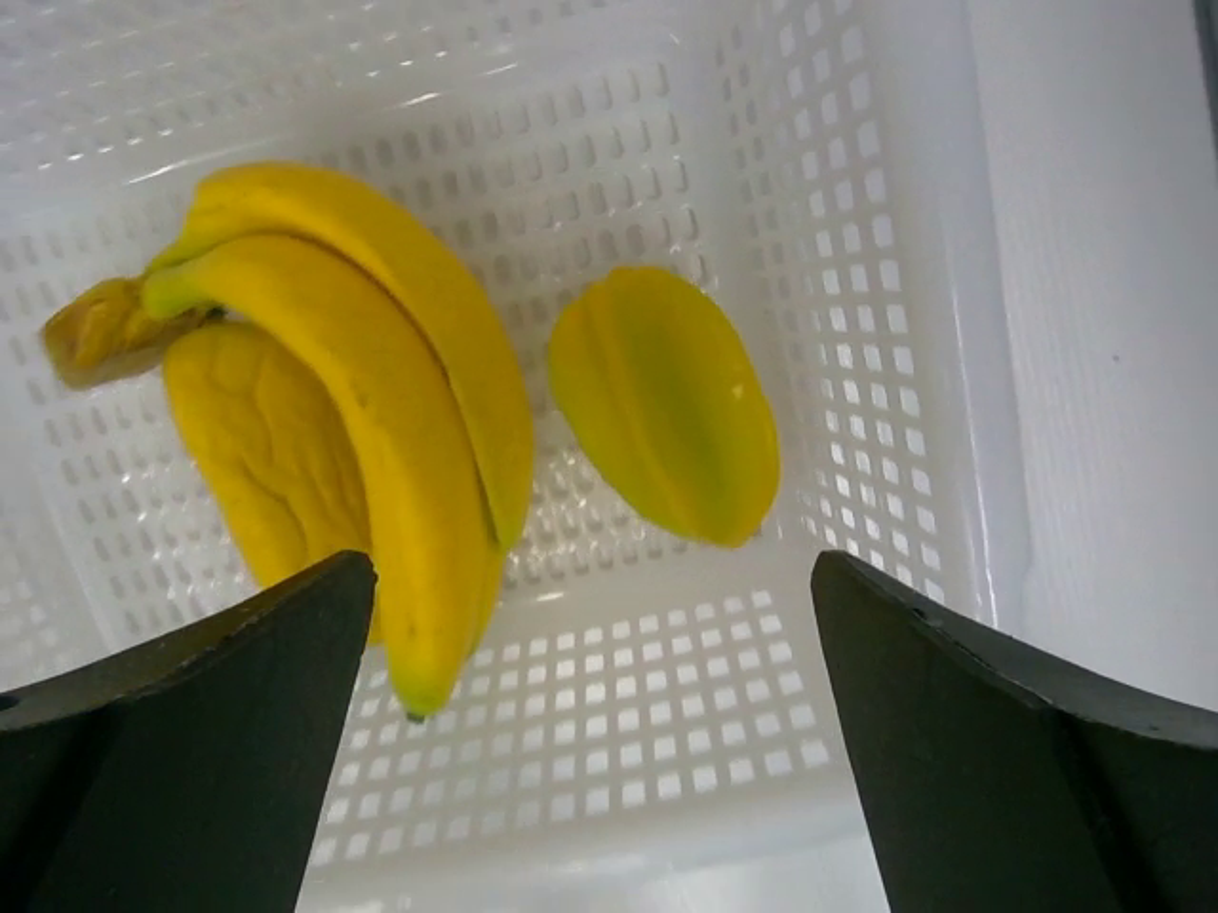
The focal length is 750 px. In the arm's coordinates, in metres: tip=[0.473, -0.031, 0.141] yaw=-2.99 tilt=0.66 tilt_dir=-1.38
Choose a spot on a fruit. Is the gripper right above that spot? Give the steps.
Fruit: pixel (653, 379)
Where the gripper would land: (603, 469)
Offset right in the picture ≈ 0.015 m
Offset up in the picture ≈ 0.030 m
Picture right, in the arm's axes = (cos(yaw), sin(yaw)) = (cos(-2.99), sin(-2.99)) = (-0.989, -0.151)
Picture up, in the arm's axes = (-sin(yaw), cos(yaw)) = (0.151, -0.989)
Move = offset right × picture right + offset up × picture up = 0.015 × (-0.989, -0.151) + 0.030 × (0.151, -0.989) = (-0.010, -0.032) m
Goal = tip + move = (0.473, -0.031) + (-0.010, -0.032) = (0.463, -0.063) m
Distance to move = √((-0.010)² + (-0.032)²) = 0.034 m
Lined up (within 0.02 m)? 0.034 ≥ 0.02, so no
